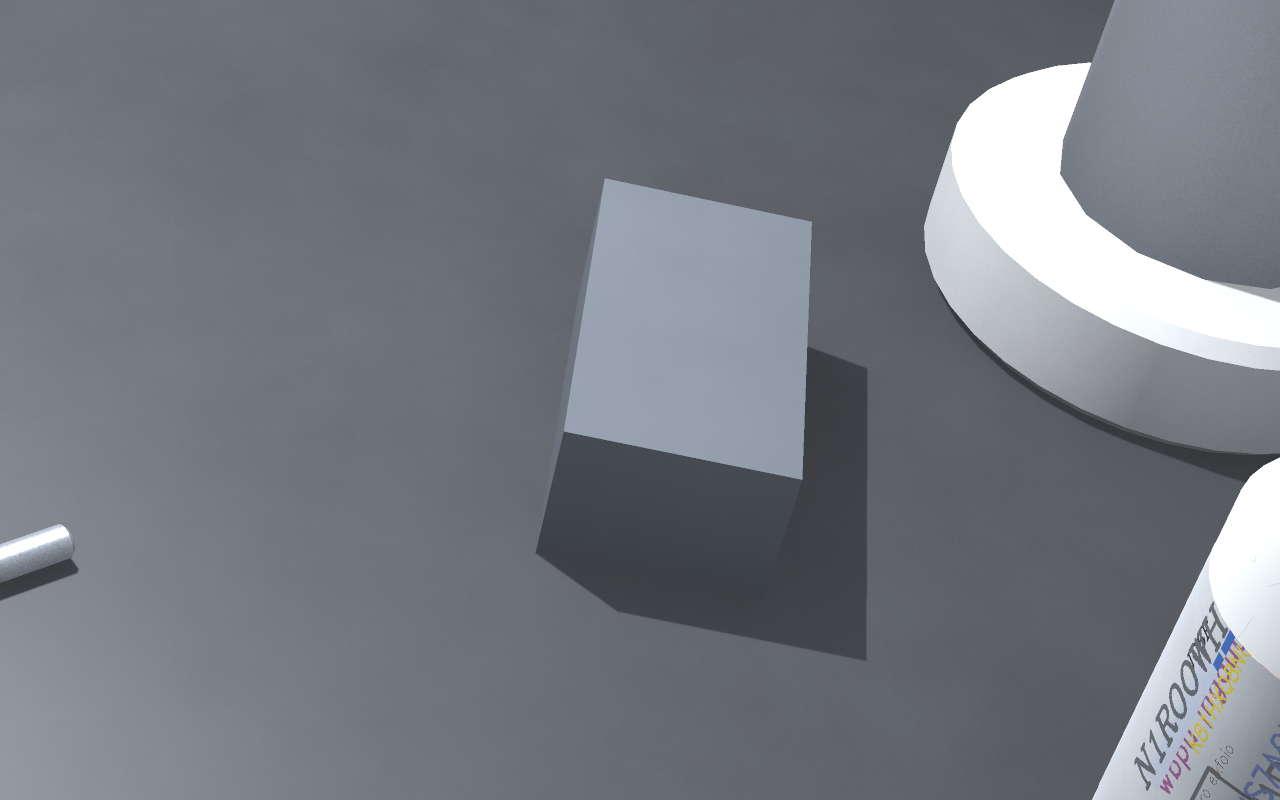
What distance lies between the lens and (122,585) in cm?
49.1

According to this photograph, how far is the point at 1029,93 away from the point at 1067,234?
0.066 metres

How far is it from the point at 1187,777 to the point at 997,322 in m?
0.189

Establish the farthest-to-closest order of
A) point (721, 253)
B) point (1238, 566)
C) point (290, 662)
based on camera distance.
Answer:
1. point (721, 253)
2. point (290, 662)
3. point (1238, 566)

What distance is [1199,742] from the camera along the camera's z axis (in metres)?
0.433

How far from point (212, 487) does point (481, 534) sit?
0.060m

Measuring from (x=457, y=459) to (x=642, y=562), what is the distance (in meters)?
0.052

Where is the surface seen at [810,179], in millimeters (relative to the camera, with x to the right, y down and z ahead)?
(48, -62, 661)

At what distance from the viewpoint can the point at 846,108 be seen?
694 millimetres

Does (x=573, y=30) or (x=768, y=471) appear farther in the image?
(x=573, y=30)

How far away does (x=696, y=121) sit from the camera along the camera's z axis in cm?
67.2

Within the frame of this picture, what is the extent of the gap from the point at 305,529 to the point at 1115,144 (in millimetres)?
228

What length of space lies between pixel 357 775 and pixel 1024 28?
1.276 ft

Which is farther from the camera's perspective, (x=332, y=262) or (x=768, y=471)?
(x=332, y=262)

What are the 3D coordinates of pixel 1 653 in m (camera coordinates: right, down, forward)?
(-0.127, 0.050, 0.471)

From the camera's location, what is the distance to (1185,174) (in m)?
0.583

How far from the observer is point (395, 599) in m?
0.504

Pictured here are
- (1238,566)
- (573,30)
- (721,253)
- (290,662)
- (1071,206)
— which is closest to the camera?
(1238,566)

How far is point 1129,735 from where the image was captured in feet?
1.512

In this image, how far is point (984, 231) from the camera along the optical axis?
23.69 inches

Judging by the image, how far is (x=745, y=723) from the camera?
49.6 cm

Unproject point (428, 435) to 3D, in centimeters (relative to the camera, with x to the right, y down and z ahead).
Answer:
(-4.9, 0.8, 54.6)

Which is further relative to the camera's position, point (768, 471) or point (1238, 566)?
point (768, 471)
